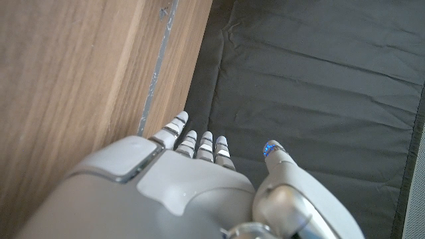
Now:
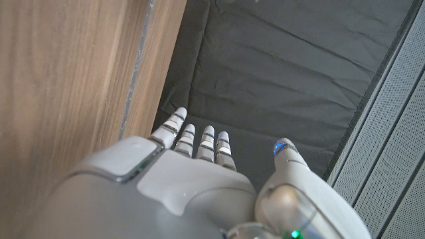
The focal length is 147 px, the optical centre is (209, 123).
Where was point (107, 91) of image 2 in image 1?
[110, 113]
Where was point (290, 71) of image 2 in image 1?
[318, 93]
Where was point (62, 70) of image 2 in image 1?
[36, 67]
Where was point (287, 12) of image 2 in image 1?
[303, 37]
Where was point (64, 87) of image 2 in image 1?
[37, 94]
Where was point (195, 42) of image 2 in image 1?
[211, 75]
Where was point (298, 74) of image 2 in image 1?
[328, 96]
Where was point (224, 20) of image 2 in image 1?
[239, 52]
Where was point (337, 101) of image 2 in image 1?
[384, 122]
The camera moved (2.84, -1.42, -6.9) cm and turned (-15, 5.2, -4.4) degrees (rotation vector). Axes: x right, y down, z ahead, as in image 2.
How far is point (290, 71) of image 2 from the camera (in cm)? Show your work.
Match in image 1: (318, 93)
Lens distortion: small, but non-square pixels can throw off triangulation
Depth by eye ≈ 59.1 cm
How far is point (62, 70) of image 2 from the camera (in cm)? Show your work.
Match in image 1: (36, 67)
Lens distortion: small, but non-square pixels can throw off triangulation
Depth by eye ≈ 13.5 cm
